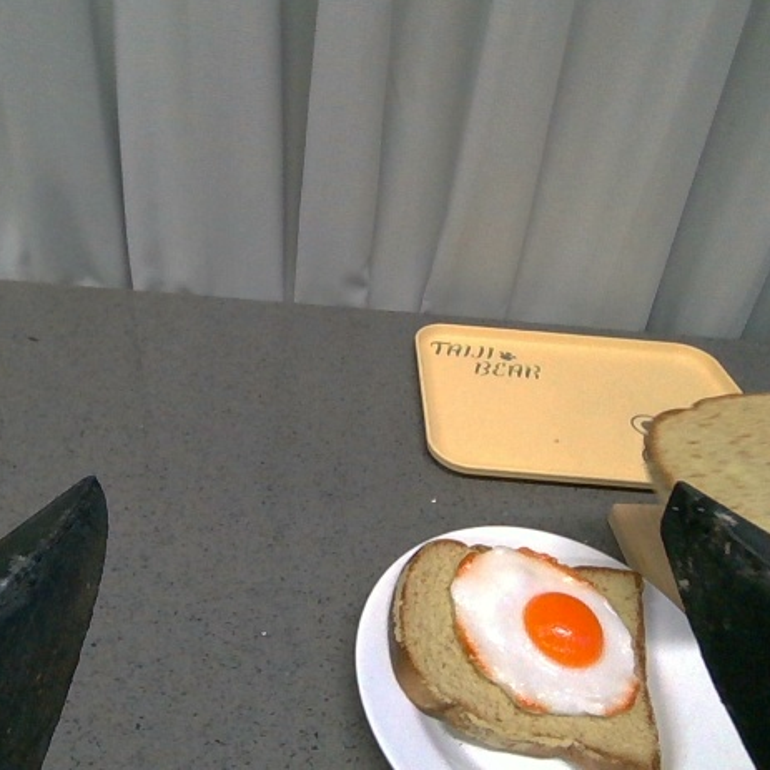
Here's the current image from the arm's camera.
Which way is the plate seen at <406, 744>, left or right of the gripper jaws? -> right
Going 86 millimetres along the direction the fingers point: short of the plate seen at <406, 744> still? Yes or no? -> yes
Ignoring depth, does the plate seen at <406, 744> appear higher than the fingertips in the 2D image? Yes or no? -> no
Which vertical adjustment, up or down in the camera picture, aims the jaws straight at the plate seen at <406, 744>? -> down
